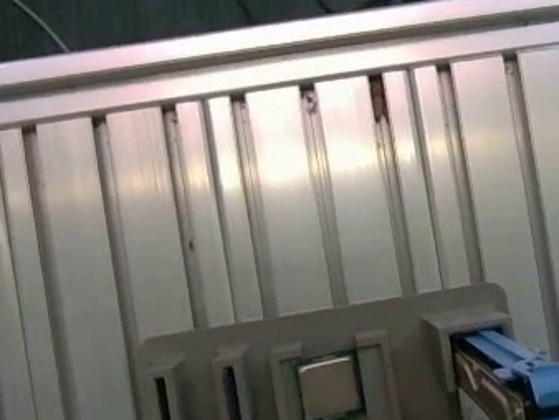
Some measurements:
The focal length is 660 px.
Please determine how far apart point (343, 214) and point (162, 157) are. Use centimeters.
10.8 centimeters
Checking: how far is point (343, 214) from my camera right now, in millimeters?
375 millimeters
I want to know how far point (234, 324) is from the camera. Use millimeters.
368 millimeters
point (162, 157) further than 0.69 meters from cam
nope
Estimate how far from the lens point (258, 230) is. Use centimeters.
38.3 centimeters
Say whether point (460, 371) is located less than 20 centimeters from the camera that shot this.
nope
